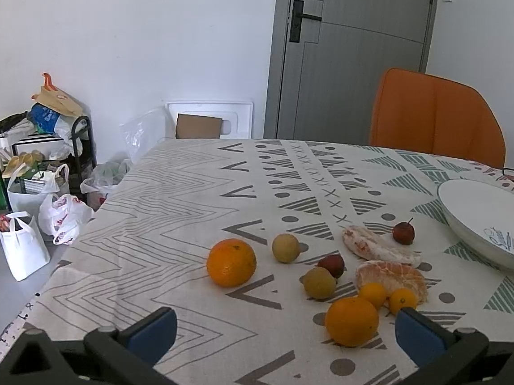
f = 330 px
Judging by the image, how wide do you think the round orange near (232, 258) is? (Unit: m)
0.042 m
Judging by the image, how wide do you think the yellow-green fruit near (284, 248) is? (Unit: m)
0.026 m
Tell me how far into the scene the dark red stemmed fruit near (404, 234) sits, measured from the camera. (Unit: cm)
35.5 cm
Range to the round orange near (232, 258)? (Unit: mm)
266 mm
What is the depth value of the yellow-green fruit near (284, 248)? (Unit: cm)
30.6 cm
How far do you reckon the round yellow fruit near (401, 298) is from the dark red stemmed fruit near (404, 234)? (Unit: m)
0.114 m
